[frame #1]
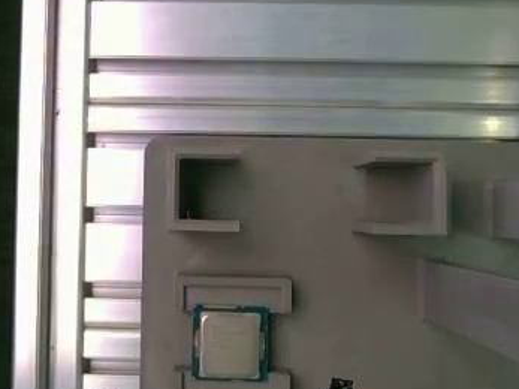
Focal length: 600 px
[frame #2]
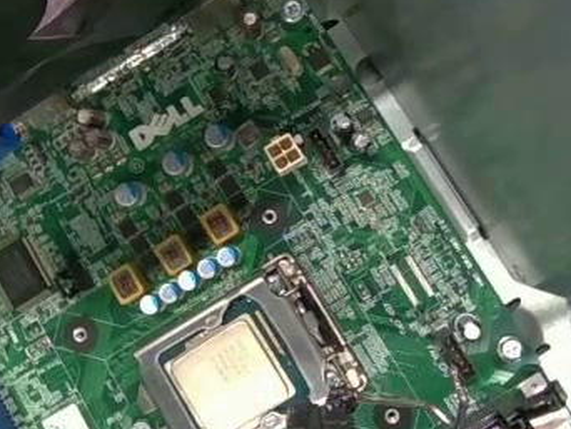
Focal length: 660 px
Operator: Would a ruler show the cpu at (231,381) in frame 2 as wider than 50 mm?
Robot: No.
